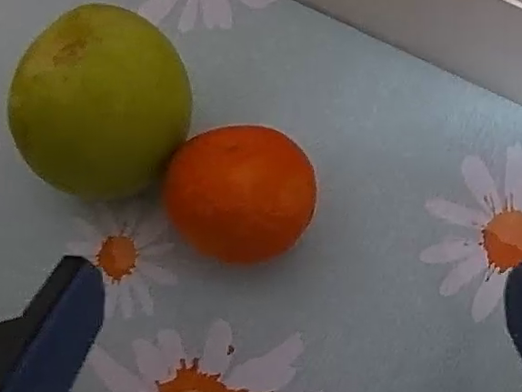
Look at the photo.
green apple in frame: True.
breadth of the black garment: Not found.
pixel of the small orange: (241, 193)
